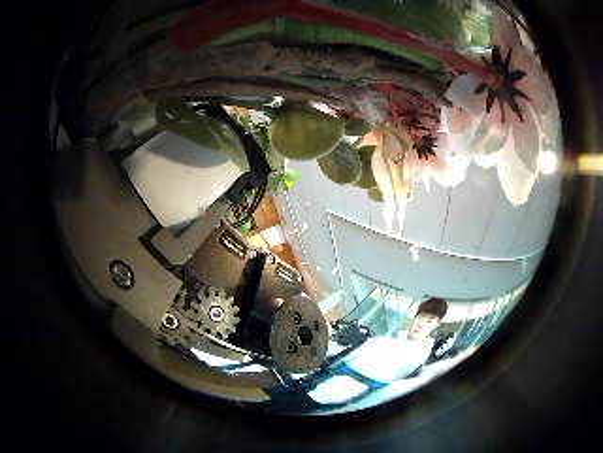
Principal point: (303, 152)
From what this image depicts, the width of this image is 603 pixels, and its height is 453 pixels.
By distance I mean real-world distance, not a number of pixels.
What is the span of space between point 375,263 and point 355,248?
554 millimetres

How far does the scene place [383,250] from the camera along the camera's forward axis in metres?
1.94

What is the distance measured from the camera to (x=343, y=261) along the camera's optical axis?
2991 mm

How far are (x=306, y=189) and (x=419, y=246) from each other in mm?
2850

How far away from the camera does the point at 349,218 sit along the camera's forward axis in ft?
8.36

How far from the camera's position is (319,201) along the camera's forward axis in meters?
3.32

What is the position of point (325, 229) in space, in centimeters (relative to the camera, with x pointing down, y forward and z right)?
(193.8, 338.6, 54.4)

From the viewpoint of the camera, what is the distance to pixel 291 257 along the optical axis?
6.77m

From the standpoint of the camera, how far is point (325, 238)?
3495 mm

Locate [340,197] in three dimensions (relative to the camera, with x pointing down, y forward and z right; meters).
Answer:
(0.844, 2.667, 0.705)

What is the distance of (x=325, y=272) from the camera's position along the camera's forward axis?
4032 mm

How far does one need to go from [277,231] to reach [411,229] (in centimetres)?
698.0

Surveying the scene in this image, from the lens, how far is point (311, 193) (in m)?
3.54

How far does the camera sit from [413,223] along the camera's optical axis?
1.45m

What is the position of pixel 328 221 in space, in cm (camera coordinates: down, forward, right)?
(161.3, 317.0, 59.2)
